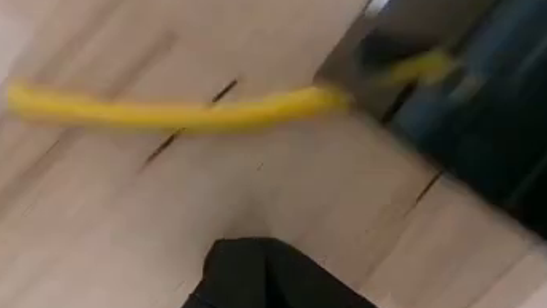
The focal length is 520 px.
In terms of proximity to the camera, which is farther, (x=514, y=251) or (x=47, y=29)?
(x=514, y=251)

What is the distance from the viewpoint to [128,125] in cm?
8.7

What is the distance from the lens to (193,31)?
0.275 ft

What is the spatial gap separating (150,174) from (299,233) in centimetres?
3.0

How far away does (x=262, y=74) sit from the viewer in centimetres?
8.7

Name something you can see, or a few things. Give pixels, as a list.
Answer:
- yellow cable [179, 112]

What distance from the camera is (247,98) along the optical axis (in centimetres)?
8.9

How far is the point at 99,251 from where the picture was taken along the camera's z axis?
0.094 metres

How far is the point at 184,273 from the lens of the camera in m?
0.097

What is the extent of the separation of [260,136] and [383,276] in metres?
0.037

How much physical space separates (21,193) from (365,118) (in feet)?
0.205

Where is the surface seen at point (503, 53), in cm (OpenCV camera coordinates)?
(3.5, -1.6, 8.5)

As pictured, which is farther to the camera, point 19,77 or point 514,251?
point 514,251

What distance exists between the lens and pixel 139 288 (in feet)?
0.318

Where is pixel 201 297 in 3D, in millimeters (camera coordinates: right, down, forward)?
(-10, 20, 72)

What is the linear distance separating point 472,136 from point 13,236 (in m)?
0.082

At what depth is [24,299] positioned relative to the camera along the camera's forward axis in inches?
3.74
